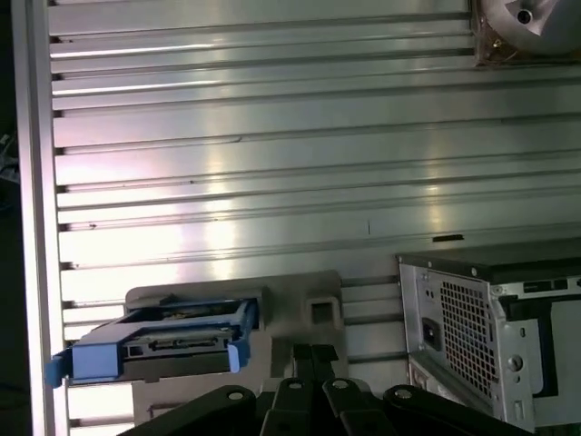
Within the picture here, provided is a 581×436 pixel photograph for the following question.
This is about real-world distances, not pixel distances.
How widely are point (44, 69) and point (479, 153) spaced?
0.47 meters

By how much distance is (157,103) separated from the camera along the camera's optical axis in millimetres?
375

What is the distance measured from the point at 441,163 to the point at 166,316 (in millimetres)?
309

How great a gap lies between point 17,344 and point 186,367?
129.8 cm

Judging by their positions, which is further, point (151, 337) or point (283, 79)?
point (283, 79)

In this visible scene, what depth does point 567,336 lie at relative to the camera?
0.22 metres

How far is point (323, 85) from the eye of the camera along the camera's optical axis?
37.9 cm

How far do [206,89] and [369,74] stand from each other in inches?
6.79

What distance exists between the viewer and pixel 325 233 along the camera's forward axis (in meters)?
0.37

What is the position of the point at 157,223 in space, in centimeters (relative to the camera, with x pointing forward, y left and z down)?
(37.1, 13.6, 0.1)

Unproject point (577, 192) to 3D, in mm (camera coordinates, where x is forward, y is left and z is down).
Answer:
(381, -309, -33)

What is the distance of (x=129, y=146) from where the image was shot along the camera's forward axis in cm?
37.4

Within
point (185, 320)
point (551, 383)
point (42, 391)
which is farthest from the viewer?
point (42, 391)

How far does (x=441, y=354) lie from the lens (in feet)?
1.03

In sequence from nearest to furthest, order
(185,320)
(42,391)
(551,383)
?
(551,383)
(185,320)
(42,391)

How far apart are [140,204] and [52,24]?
0.21 m

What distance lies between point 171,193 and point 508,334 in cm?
31.4

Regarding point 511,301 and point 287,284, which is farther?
point 287,284

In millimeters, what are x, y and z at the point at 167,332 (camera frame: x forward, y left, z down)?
(236, 80, 72)

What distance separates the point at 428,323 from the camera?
0.33 metres

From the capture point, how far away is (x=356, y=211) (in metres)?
0.38

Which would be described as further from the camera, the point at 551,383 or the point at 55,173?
the point at 55,173

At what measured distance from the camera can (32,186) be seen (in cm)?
36.7
